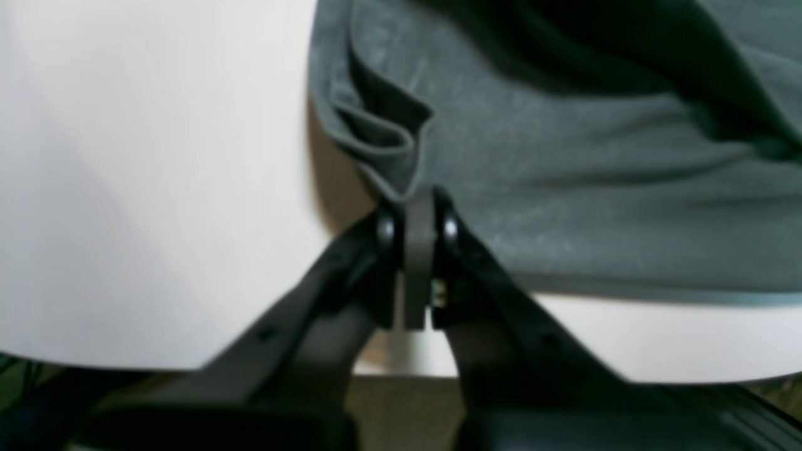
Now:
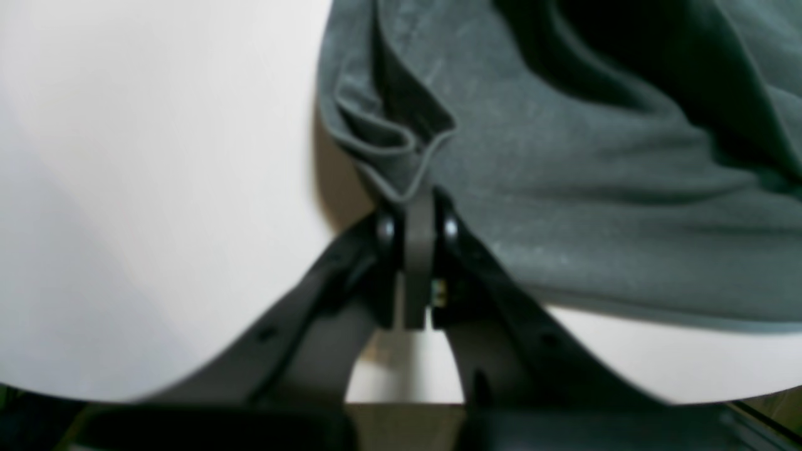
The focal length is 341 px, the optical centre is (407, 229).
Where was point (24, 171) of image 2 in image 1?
[58, 156]
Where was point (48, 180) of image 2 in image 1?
[80, 165]
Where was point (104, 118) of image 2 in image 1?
[131, 106]
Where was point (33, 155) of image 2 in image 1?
[67, 142]
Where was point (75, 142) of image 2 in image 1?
[105, 129]
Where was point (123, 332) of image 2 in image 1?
[149, 307]
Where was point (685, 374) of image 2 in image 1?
[693, 355]
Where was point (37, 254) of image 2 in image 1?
[71, 234]
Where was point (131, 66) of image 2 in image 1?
[155, 57]
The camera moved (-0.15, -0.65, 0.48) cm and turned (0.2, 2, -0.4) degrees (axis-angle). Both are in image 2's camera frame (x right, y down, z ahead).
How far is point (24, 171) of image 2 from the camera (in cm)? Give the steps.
Match in image 1: (58, 156)
Lens distortion: too large to triangulate
Depth ~ 10.0 cm
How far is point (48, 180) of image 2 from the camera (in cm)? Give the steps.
Match in image 1: (80, 165)
Lens distortion: too large to triangulate
Depth ~ 10.1 cm
